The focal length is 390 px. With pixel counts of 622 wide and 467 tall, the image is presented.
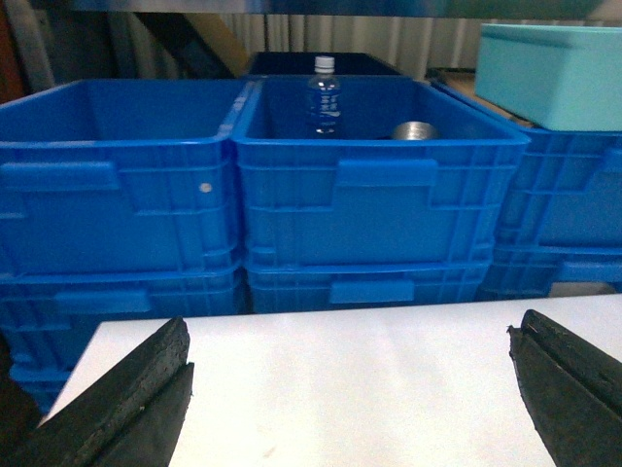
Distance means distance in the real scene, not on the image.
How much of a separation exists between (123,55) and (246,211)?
76.6 cm

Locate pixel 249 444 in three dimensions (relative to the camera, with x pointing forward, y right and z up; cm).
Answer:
(33.5, -6.1, -17.2)

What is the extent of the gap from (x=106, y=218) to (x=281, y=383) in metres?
0.248

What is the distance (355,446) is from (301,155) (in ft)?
0.894

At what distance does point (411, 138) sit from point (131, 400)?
0.600m

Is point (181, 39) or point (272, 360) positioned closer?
point (272, 360)

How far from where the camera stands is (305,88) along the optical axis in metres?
0.740

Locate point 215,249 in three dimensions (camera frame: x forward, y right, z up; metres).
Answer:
(0.444, -0.118, -0.007)

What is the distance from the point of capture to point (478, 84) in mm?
611

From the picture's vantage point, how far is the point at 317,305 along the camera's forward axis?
0.499m

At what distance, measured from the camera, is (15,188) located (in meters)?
0.371

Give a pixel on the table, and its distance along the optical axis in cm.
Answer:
[350, 389], 38.7 cm

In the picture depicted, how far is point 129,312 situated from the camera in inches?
18.68

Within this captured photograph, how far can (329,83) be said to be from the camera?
673 mm

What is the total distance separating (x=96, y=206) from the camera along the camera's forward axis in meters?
0.398

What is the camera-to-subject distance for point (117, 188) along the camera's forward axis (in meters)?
0.382

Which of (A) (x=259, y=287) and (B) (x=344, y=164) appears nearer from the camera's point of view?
(B) (x=344, y=164)

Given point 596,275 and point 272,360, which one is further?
point 596,275
